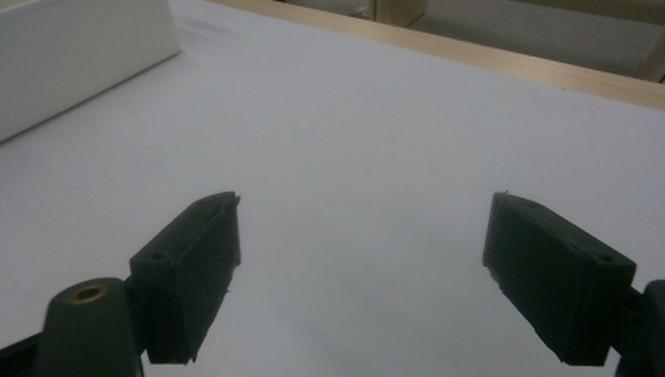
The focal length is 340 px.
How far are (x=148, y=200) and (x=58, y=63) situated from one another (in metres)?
0.185

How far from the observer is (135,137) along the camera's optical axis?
309mm

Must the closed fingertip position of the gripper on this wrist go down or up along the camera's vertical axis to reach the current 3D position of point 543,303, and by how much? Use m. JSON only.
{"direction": "down", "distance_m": 0.018}

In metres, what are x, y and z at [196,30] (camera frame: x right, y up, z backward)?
(-0.184, 0.217, -0.463)

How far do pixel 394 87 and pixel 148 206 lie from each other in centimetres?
24.9

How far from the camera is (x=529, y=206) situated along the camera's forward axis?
8.8cm

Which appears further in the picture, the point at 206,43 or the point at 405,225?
the point at 206,43

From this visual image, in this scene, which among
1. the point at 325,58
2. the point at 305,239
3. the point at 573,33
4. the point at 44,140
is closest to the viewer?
the point at 305,239

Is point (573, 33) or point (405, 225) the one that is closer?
point (405, 225)

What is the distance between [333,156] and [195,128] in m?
0.135

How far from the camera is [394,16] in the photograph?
184.5 cm

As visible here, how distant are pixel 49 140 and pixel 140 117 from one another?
81 millimetres

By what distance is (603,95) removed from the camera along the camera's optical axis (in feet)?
1.163

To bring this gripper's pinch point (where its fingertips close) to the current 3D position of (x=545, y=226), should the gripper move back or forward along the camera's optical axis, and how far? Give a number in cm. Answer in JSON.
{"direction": "back", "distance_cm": 3.4}

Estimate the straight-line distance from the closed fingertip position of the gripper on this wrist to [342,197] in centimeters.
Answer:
13.8

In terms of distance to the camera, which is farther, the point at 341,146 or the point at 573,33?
the point at 573,33

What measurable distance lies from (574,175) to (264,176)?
23.7 centimetres

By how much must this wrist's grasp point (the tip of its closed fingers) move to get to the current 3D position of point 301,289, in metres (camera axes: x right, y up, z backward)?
(-0.027, -0.052, -0.092)

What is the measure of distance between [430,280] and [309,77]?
251 mm

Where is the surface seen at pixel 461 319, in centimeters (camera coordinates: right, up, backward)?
(7.3, -7.2, -18.8)

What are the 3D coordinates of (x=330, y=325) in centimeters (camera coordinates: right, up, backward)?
(-0.1, -7.6, -18.9)

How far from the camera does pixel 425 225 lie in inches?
9.09

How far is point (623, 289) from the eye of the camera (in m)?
0.067

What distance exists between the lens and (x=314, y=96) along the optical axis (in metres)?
0.340

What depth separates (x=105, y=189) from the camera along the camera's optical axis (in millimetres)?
267

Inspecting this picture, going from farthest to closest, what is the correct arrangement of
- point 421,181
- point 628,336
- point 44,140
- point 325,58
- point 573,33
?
point 573,33, point 325,58, point 44,140, point 421,181, point 628,336

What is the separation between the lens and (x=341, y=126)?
30.6 centimetres
